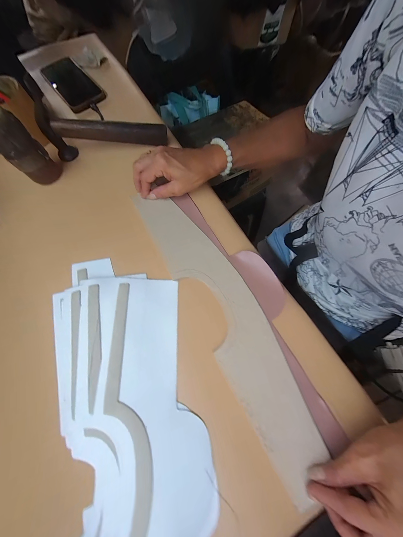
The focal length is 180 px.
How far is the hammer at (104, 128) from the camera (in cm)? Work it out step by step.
Edge pixels: (25, 85), (168, 140)
Physical size across the line of sight ≈ 24.6 cm
Size in the image = √((168 - 25)² + (140 - 85)²) = 153 px
Distance from the camera = focal length · physical size / size in the image = 180 · 24.6 / 153 = 28.9 cm
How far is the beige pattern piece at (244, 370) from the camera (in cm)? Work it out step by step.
Edge pixels: (153, 200), (316, 507)
Physical size across the line of sight ≈ 47.0 cm
Size in the image = √((316 - 153)² + (507 - 200)²) = 348 px
Distance from the camera = focal length · physical size / size in the image = 180 · 47.0 / 348 = 24.3 cm
